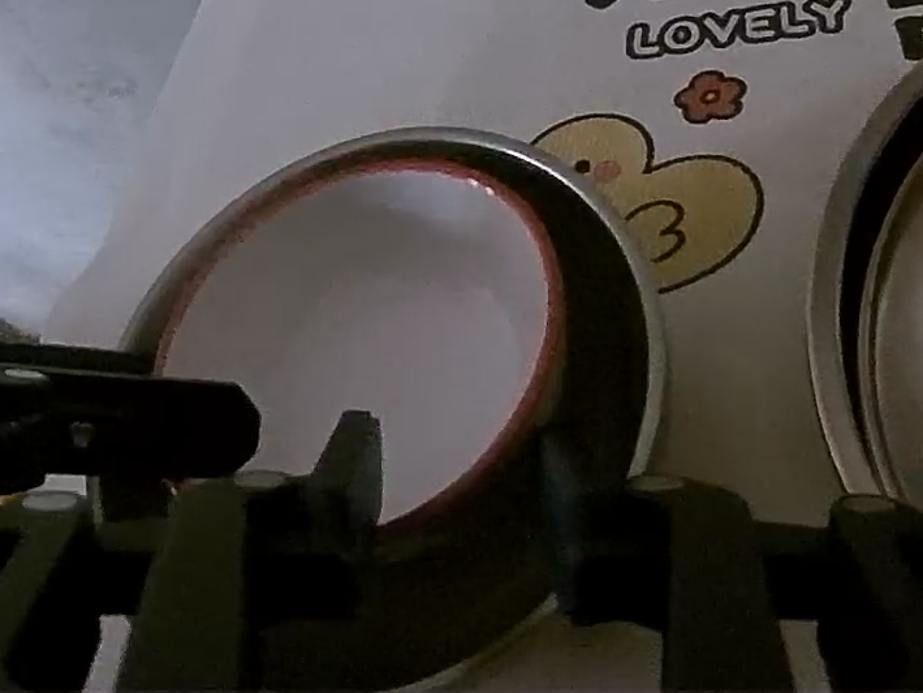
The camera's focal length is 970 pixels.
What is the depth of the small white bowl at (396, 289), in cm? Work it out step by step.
Actual size ≈ 6.7 cm
Edges: (257, 453), (516, 194)
Size in pixels = √((516 - 257)² + (453 - 194)²) = 366 px
Distance from the camera = focal length · actual size / size in pixels = 970 · 6.7 / 366 = 17.8 cm
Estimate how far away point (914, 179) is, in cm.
18.5
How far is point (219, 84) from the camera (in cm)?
34.6
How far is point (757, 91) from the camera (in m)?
0.251
